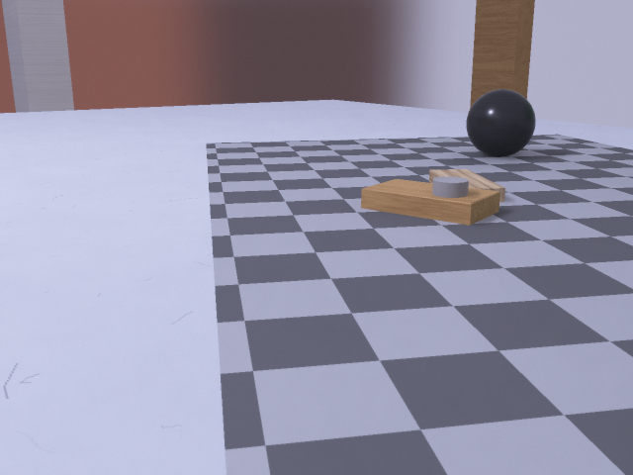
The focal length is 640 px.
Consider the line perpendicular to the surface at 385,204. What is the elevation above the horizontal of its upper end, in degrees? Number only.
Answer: 0
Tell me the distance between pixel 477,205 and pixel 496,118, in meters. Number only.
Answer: 0.216
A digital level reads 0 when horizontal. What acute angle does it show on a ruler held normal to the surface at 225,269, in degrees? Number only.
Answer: 90
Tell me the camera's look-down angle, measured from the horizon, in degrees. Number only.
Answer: 15
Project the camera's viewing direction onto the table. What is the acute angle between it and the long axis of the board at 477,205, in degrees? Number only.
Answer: 53
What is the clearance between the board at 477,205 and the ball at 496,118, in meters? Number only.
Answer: 0.170
